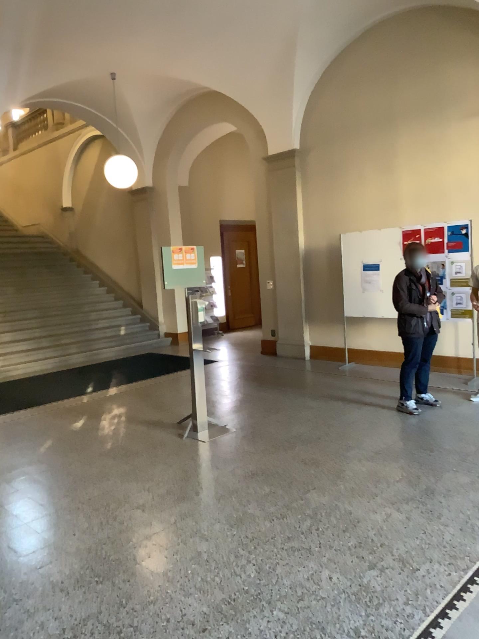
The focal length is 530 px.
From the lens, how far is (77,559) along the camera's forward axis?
9.79 ft

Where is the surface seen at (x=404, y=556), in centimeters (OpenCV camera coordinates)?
(88, 129, 282)

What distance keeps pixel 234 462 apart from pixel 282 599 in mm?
1766

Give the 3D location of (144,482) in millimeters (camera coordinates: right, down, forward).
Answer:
(-703, 1269, 4000)

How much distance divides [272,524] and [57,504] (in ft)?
5.02

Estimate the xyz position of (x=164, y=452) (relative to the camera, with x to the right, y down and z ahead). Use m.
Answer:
(-0.64, 1.20, 4.61)

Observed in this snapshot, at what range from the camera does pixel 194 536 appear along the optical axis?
10.4 ft

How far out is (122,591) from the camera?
2.67 metres

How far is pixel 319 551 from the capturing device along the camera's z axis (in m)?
2.92

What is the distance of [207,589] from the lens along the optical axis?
2648mm

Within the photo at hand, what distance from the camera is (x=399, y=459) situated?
4.12 metres

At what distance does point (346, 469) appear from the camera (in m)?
4.00

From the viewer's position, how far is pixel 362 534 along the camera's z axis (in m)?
3.07

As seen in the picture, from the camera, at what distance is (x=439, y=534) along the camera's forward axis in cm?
302
